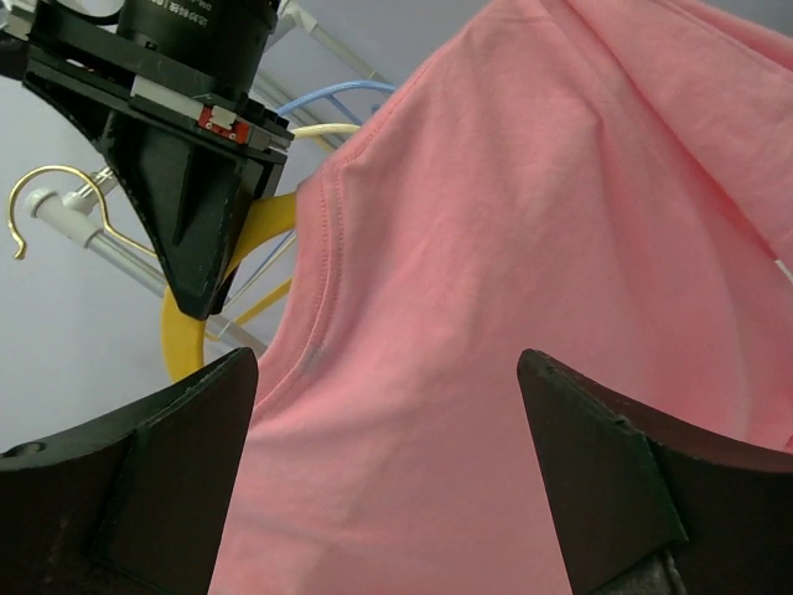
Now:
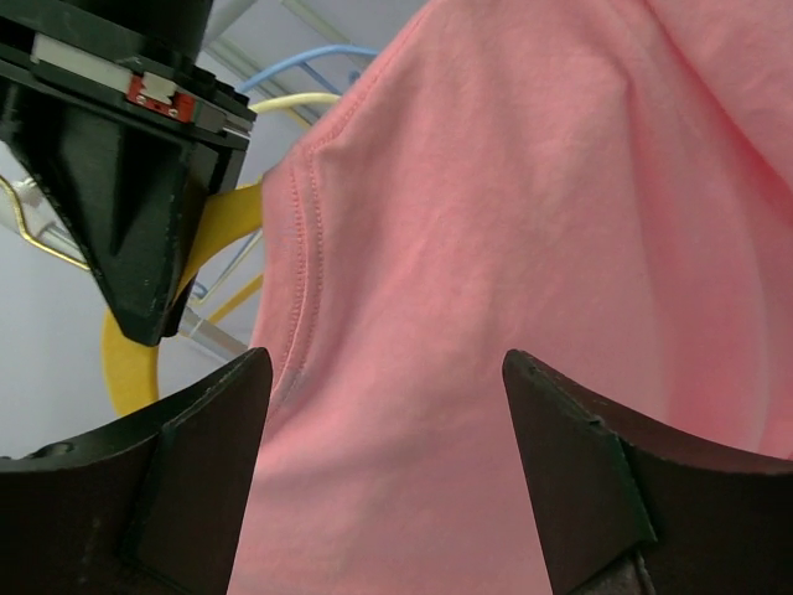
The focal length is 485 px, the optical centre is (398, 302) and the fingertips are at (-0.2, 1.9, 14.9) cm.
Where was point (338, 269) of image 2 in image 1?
[354, 263]
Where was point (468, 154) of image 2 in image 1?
[464, 173]
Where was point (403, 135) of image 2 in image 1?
[411, 157]
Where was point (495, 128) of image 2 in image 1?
[486, 153]
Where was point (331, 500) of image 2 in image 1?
[340, 457]
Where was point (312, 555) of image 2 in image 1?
[324, 503]
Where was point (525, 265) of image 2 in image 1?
[508, 266]
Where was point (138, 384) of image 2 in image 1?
[187, 352]
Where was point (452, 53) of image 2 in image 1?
[453, 93]
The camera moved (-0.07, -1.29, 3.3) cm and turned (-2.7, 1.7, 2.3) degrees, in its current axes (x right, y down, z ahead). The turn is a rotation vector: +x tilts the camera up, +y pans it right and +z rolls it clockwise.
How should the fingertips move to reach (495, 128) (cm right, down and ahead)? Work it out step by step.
In image 1: (486, 153)
Lens distortion: too large to triangulate
Depth by eye ≈ 17.9 cm
Right of the camera = (x − centre x) × depth ÷ focal length = (495 − 398) × 17.9 ÷ 485 = 3.6 cm
Down from the camera = (y − centre y) × depth ÷ focal length = (128 − 302) × 17.9 ÷ 485 = -6.4 cm
From the fingertips = (right, down, depth) − fingertips = (3.6, -6.4, 17.9) − (-0.2, 1.9, 14.9) = (3.8, -8.3, 3.0) cm
If I closed now, would that point be between the fingertips? no
